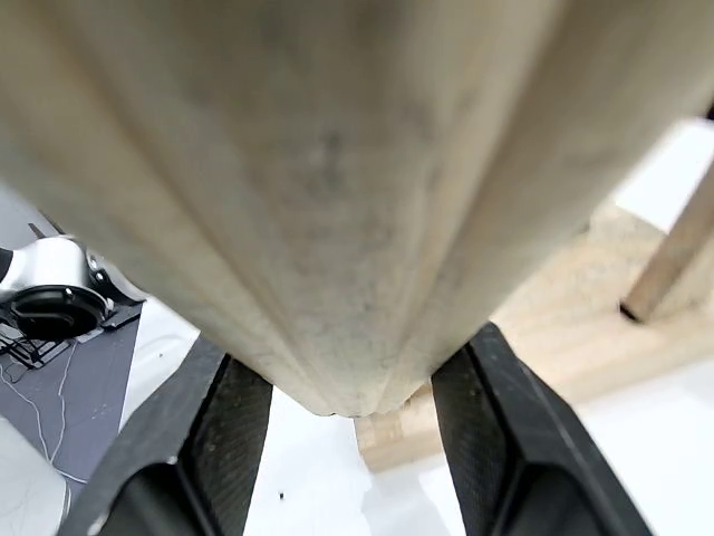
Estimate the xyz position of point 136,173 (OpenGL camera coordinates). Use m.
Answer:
(-0.023, 0.013, -0.037)

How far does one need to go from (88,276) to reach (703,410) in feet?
1.398

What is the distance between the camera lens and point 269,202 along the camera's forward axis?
0.129 feet

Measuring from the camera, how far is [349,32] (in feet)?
0.092

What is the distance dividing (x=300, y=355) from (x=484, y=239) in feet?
0.132

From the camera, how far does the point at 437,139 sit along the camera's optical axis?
0.035 meters

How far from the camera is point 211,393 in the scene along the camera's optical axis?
0.198 ft

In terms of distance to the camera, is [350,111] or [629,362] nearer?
[350,111]

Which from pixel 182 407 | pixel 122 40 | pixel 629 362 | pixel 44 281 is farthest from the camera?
pixel 44 281

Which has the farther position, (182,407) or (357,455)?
(357,455)

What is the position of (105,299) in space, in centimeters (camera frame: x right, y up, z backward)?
(-21.6, -0.9, -29.6)

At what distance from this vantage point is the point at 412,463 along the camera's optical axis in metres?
0.199

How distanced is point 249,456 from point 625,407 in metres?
0.206

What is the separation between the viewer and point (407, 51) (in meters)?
0.029

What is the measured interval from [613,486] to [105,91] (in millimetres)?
82

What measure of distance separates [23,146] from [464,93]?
1.70 inches

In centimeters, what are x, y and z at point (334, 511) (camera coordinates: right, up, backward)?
(-1.1, -12.8, -19.6)

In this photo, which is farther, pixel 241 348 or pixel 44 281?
pixel 44 281

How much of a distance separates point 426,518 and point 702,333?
0.611 feet

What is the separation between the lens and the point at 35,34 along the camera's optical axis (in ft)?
0.092

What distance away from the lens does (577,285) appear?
0.735 ft

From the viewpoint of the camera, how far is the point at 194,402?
5.9cm

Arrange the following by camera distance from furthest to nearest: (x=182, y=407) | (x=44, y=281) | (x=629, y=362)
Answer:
(x=44, y=281) → (x=629, y=362) → (x=182, y=407)
